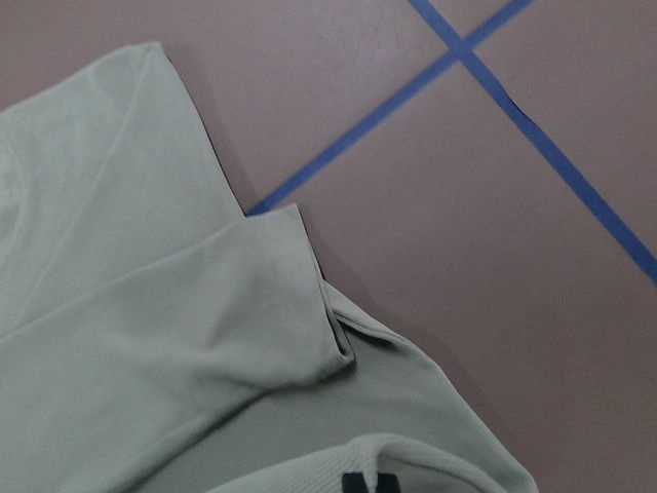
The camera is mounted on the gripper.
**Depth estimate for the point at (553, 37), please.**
Close to 30 cm.

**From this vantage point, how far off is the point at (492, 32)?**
Close to 31 cm.

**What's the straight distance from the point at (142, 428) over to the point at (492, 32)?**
approx 37 cm

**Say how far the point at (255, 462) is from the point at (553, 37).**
Roughly 34 cm in a straight line.

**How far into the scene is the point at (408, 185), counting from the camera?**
Around 32 cm.

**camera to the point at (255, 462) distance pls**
Maybe 32 cm.

